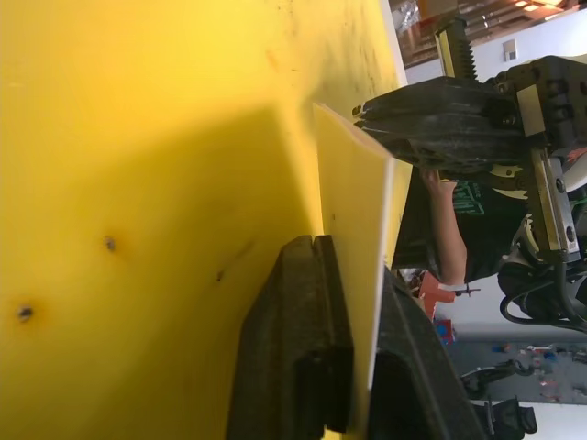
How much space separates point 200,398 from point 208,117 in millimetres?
60

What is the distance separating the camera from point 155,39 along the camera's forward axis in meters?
0.073

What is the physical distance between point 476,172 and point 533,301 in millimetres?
149

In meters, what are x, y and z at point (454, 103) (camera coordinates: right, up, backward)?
(0.057, 0.043, -0.130)

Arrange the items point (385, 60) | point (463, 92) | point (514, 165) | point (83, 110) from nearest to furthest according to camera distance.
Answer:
point (83, 110)
point (463, 92)
point (514, 165)
point (385, 60)

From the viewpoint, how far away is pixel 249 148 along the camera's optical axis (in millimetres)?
98

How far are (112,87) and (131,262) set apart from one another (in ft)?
0.101

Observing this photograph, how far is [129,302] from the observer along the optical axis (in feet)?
0.198

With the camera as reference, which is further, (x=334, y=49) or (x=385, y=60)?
(x=385, y=60)

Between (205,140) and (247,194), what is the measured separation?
18mm

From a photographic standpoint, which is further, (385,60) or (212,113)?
(385,60)

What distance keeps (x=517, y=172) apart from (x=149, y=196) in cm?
16.4

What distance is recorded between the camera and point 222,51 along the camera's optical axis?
0.305 ft

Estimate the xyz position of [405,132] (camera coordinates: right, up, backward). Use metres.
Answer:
(0.037, 0.030, -0.123)

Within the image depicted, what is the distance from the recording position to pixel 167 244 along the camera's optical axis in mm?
69

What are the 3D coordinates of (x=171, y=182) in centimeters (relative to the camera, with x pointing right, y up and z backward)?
(-2.4, 0.8, -7.1)

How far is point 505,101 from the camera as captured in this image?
14.6 cm

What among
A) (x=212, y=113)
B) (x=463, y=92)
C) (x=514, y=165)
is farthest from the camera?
(x=514, y=165)

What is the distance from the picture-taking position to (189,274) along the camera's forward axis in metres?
0.072

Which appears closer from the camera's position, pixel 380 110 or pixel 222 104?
pixel 222 104

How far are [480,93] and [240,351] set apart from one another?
5.12 inches

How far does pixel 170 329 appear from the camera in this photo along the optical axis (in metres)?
0.066

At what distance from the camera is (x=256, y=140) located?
101 millimetres
